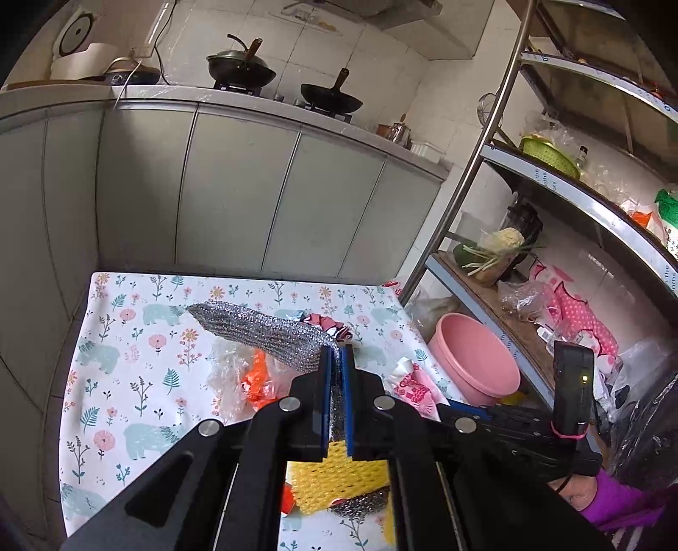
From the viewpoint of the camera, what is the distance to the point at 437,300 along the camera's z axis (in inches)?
32.87

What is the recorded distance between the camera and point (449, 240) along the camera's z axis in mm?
807

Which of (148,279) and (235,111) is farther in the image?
(235,111)

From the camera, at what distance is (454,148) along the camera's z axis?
113.2 cm

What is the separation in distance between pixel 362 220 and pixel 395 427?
118.7cm

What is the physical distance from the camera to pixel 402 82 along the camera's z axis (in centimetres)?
127.9

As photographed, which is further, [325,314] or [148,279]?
[325,314]

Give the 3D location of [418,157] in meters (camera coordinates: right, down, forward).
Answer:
(0.378, -0.606, 1.065)

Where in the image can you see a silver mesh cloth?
(263, 335)

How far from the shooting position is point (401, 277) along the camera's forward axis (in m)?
1.480

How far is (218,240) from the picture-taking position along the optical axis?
38.86 inches

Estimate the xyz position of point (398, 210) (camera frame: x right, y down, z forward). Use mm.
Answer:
(301, -381, 1229)

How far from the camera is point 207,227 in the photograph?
93.5cm

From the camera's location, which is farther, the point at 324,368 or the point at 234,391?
the point at 234,391

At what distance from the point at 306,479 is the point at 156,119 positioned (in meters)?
1.030

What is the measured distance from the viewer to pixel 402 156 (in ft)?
3.400

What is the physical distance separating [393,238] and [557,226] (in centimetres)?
82.7

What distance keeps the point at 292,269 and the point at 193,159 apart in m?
0.680
